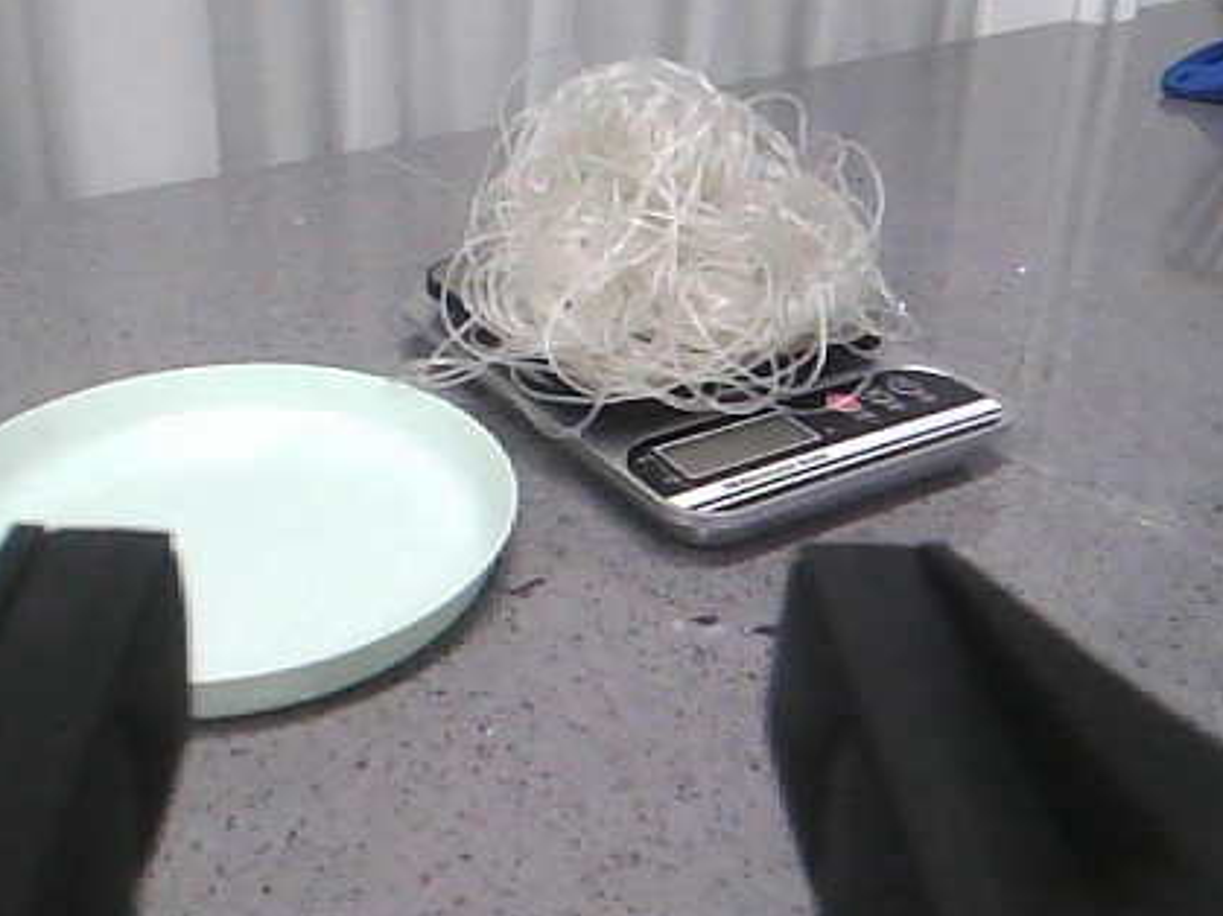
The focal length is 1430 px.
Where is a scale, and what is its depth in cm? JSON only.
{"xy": [716, 479], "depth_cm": 45.3}
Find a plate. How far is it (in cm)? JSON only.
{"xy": [334, 503], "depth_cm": 47.1}
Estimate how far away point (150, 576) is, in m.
0.102
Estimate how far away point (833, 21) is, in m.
1.046
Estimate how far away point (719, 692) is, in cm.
38.2
